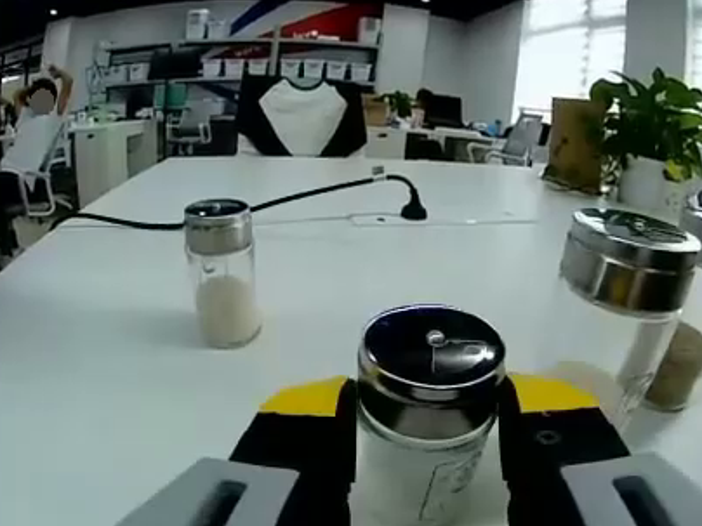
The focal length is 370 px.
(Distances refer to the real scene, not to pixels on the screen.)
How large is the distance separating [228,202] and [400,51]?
5.181 meters

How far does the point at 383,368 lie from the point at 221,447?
118 mm

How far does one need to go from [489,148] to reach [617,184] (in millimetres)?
2170

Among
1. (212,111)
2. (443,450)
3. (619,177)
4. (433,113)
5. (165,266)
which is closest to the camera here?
(443,450)

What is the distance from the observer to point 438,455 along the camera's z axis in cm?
9.5

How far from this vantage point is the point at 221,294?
0.214m

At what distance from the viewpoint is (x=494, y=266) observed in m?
0.365

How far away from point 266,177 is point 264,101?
0.530 meters

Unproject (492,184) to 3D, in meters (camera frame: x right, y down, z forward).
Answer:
(0.325, -0.179, 0.782)

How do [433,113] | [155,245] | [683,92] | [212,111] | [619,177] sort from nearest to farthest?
[155,245] < [683,92] < [619,177] < [433,113] < [212,111]

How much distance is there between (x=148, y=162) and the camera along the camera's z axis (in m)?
3.352

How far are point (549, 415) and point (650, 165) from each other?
33.99 inches

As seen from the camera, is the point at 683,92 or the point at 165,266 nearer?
the point at 165,266

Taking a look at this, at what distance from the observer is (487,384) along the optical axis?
0.090m

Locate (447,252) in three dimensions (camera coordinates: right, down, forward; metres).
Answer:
(0.107, -0.011, 0.396)

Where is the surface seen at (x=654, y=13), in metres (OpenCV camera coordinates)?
(2.139, -1.822, 1.480)

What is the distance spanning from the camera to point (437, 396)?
0.087 metres

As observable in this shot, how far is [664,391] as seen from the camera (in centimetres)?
14.8

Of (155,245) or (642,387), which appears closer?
(642,387)

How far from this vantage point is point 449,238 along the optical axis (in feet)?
1.441

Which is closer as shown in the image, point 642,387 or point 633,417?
point 642,387

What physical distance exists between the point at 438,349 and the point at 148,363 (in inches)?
7.68

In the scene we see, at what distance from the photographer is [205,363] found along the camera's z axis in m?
0.214
